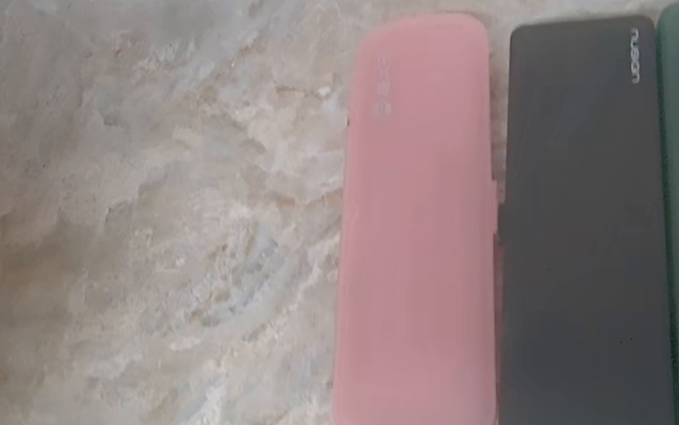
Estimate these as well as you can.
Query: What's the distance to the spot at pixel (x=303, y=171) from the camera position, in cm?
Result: 33.9cm
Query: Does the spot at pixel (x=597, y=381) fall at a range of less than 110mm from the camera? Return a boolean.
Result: false
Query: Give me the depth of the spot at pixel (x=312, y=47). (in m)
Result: 0.372m
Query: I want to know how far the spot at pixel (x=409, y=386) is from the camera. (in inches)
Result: 10.1in
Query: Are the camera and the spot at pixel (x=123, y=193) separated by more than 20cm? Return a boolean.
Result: true
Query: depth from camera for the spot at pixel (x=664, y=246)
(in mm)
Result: 233mm
